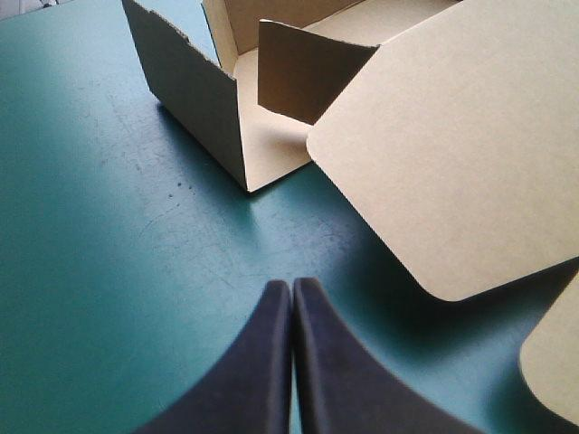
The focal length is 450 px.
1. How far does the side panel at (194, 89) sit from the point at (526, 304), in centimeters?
27.9
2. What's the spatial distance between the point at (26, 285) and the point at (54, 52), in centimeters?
34.1
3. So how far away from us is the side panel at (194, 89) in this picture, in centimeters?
35.9
